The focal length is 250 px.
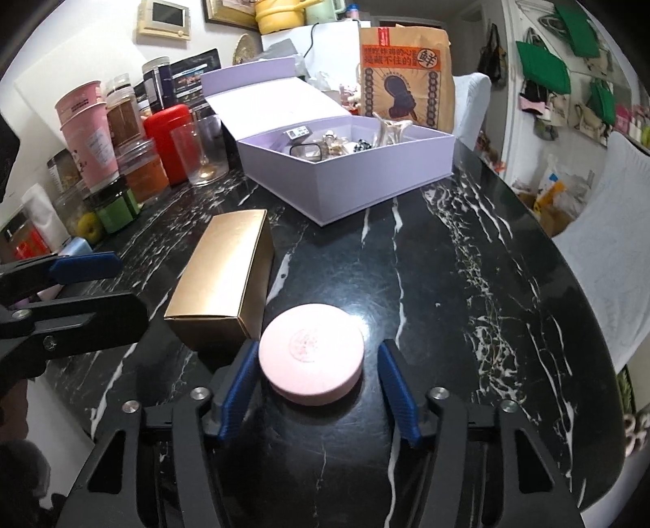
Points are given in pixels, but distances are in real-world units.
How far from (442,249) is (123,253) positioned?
355 millimetres

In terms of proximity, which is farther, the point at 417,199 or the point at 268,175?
the point at 268,175

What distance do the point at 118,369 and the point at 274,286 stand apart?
0.447ft

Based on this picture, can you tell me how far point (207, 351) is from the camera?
0.137m

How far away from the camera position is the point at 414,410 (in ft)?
0.226

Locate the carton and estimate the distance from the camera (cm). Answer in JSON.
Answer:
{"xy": [222, 284], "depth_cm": 12.3}

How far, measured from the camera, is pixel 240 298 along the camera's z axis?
4.58 inches

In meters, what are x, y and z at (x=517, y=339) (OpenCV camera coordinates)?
(0.122, 0.038, 0.115)

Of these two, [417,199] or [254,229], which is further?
[417,199]

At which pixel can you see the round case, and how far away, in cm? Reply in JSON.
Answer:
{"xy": [312, 360], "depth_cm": 10.5}

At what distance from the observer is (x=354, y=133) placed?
1.343ft

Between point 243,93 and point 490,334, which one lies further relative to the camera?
point 243,93

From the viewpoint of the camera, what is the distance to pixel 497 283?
0.489 ft

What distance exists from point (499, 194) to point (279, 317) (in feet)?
1.013

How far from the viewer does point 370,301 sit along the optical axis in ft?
0.504

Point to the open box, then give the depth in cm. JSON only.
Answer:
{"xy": [345, 171], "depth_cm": 20.1}

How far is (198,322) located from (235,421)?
5.6 centimetres

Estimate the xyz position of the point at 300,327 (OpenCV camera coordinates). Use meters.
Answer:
(-0.009, 0.024, 0.118)

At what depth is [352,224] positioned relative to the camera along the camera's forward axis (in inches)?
8.62

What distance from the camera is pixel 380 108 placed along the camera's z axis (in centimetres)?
35.2
